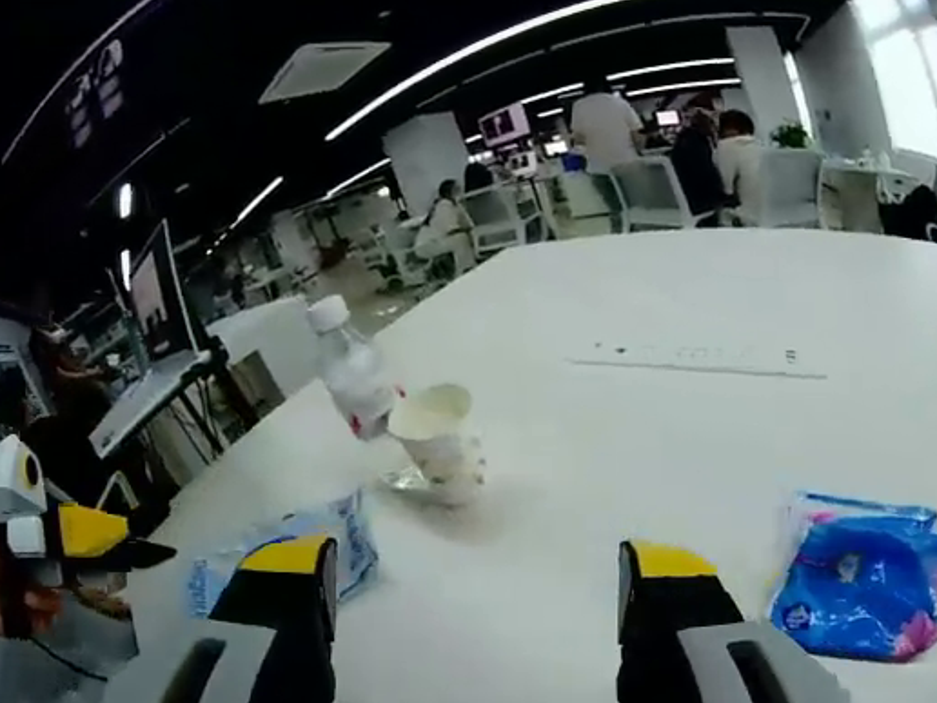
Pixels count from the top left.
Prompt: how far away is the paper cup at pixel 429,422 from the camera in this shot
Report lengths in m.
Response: It's about 0.274 meters away.

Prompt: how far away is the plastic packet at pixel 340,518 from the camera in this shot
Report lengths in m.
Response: It's about 0.303 meters away.

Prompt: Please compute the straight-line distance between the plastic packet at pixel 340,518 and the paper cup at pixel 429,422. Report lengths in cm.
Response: 12.7 centimeters or so.

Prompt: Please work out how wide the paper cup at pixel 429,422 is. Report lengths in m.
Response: 0.050 meters

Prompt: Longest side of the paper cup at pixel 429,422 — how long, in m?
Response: close to 0.093 meters

